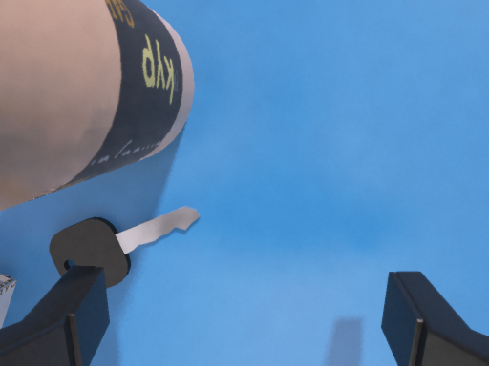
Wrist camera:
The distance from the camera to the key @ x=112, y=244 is 14 cm.
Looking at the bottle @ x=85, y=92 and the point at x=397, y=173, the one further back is the point at x=397, y=173.
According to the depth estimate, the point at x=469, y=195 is 13 cm from the camera.
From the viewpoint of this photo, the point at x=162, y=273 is 14 cm away.
